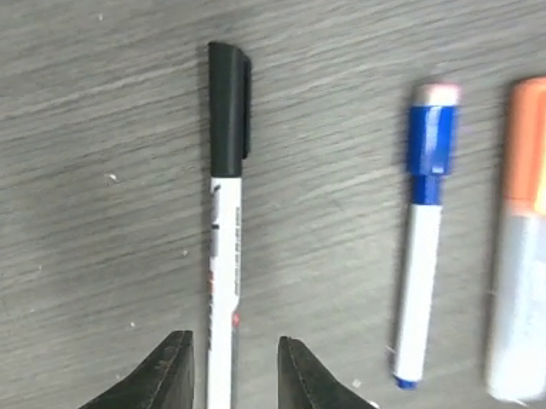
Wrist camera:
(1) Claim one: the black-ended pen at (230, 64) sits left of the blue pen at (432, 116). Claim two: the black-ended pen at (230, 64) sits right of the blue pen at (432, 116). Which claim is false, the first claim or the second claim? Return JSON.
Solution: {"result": "the second claim"}
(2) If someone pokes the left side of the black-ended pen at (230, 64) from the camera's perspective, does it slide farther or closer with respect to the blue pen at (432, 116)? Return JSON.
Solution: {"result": "closer"}
